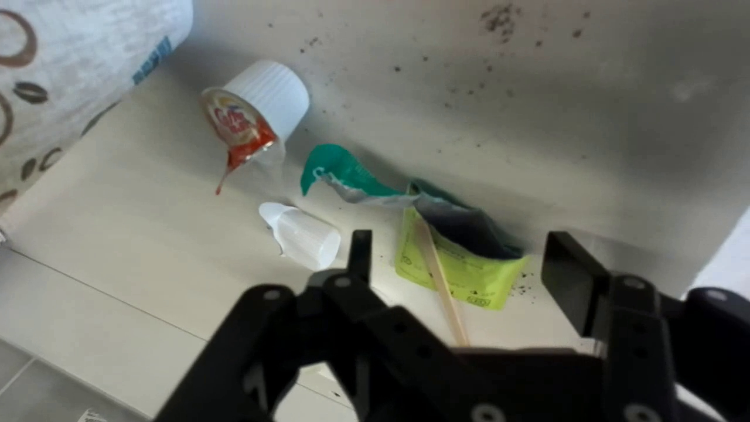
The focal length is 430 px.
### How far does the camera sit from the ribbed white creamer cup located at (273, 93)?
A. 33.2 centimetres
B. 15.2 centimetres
B.

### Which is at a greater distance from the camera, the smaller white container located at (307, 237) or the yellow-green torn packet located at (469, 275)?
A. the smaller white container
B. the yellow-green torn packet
A.

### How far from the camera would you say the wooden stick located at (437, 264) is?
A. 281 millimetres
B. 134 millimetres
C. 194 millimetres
C.

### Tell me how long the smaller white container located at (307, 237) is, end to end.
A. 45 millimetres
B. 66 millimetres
A.

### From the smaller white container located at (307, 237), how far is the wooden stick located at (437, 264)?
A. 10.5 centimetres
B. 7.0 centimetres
B.

